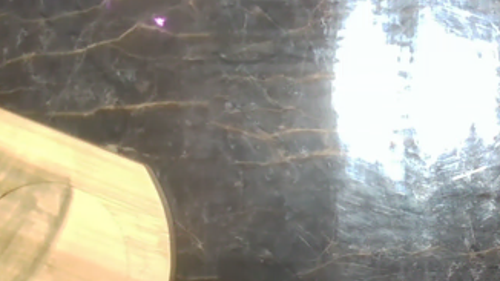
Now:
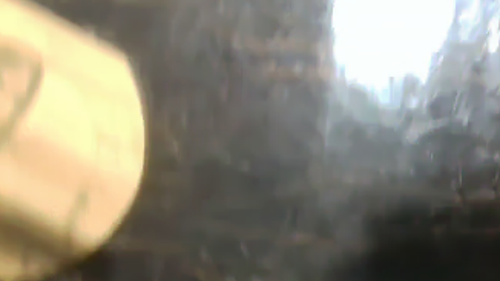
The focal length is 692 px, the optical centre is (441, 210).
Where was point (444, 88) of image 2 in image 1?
[444, 149]
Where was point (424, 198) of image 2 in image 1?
[440, 259]
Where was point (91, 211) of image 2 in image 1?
out of view
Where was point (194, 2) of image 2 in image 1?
[202, 108]
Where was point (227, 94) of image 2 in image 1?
[242, 187]
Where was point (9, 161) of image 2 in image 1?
out of view
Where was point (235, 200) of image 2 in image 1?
out of view
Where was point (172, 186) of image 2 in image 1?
out of view
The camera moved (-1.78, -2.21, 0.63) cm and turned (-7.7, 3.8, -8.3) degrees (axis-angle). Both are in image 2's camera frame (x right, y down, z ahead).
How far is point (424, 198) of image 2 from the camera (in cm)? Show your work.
Same point in image 1: (440, 259)
Lens distortion: small
Corrected for the turn = (440, 259) rotated by (7.7, -3.8, 8.3) degrees = (394, 162)
Shift in y = 162 - 198 = -36 px
Pixels from centre = 162 - 210 = -48 px
Depth = (focal length × move down - pixels from centre × move ahead) / shift = (692 × (-2.21) - (-48) × 0.63) / (-36) = (-1529.32 - (-30.24)) / (-36) = -1499.08 / (-36) = 41.6 cm
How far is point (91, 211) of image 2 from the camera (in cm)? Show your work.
Same point in image 1: out of view, so can't triangulate
Depth ≈ 40.0 cm
